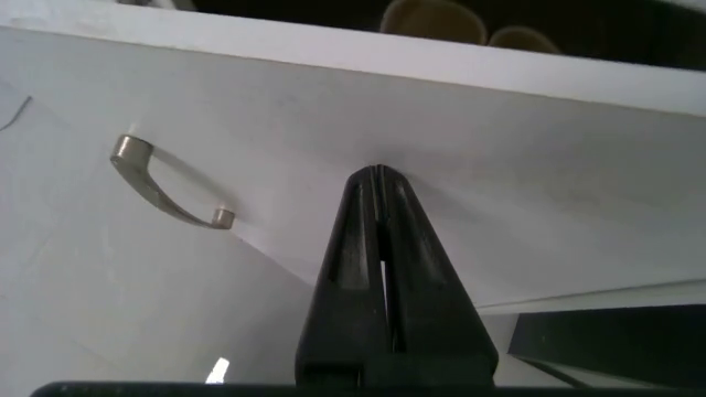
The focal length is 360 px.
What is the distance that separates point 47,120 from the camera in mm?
1000

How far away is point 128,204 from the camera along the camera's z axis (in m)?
0.897

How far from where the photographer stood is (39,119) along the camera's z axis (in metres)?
1.005

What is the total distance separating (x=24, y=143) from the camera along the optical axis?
98.2 centimetres

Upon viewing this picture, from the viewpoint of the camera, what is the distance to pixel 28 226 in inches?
35.23

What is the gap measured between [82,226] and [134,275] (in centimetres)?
20.0

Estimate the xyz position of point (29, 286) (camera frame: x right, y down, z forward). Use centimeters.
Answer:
(-75.8, 20.9, 84.5)

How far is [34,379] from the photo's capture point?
30.91 inches

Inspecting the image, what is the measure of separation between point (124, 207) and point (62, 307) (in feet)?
0.846

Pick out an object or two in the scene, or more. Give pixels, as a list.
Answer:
- curved metal handle (135, 159)

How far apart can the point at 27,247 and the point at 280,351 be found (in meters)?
0.683

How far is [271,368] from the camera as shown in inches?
29.76

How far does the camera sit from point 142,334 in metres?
0.793

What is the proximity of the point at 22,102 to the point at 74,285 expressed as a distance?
59.8cm

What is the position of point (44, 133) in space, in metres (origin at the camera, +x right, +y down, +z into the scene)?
(-0.845, -0.177, 0.988)
